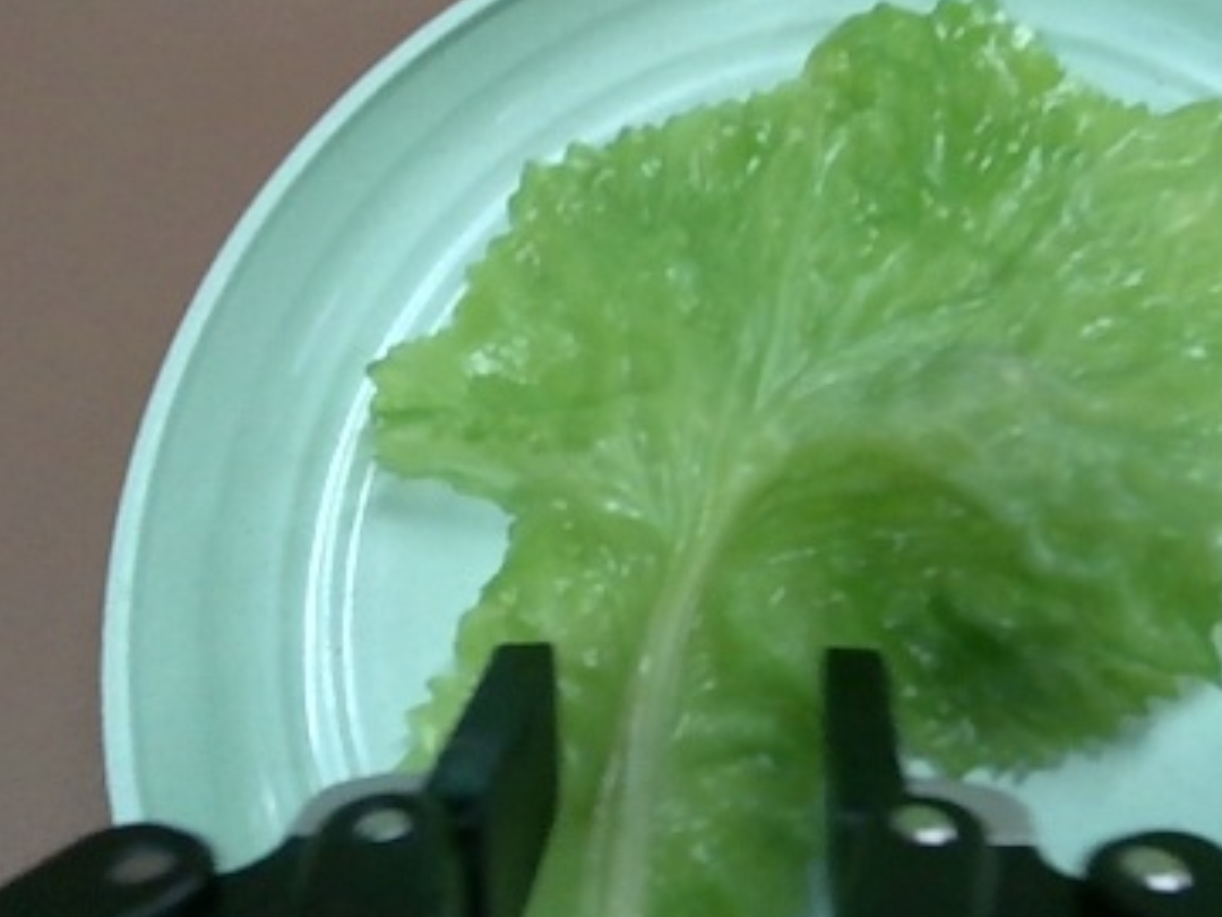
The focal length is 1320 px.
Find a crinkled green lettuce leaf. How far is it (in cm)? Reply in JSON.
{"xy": [935, 354], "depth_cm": 16.3}
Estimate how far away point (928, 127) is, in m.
0.185
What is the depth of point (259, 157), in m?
0.219
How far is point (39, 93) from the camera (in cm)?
22.7
